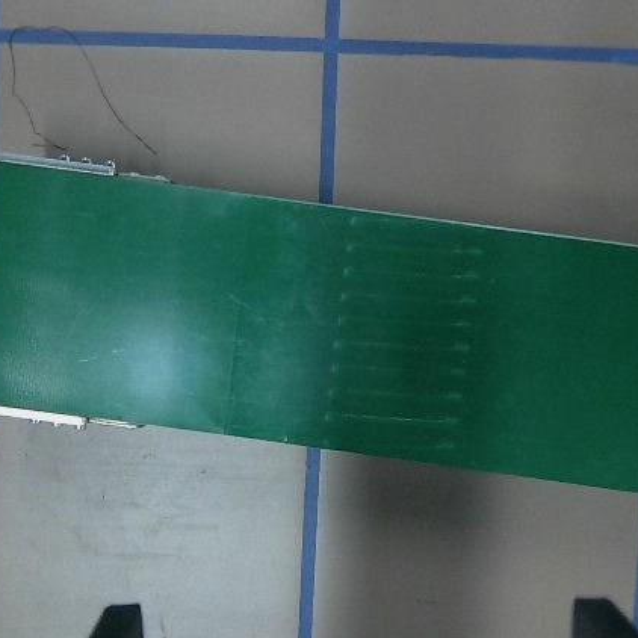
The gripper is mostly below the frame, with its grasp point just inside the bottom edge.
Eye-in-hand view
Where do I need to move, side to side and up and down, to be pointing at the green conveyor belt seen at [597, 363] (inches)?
Right: 6.8 in, up: 1.2 in.
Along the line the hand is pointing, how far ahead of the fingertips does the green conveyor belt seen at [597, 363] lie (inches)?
10.7 in.
